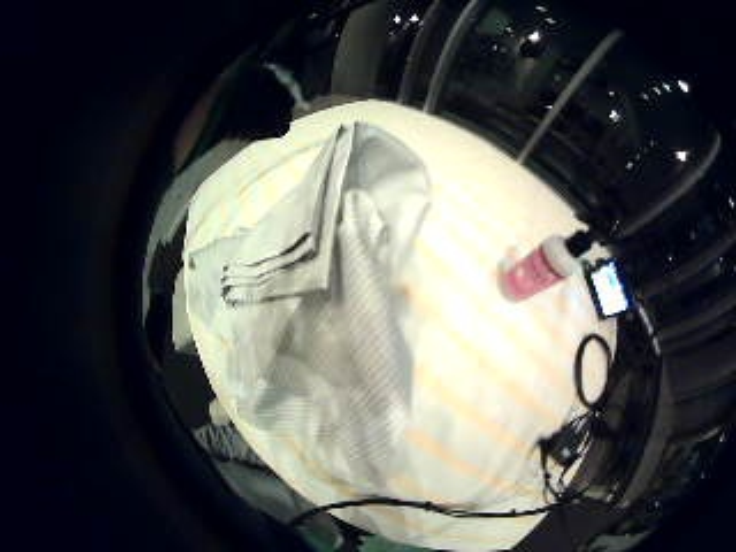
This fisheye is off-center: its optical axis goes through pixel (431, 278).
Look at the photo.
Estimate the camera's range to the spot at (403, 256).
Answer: About 0.265 m.
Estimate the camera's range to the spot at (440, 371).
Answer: About 0.221 m.
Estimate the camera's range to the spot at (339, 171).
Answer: About 0.175 m.
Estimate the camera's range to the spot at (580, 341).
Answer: About 0.281 m.
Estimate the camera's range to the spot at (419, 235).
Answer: About 0.297 m.
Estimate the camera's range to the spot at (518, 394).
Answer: About 0.226 m.
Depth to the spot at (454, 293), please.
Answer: It's 0.269 m away.
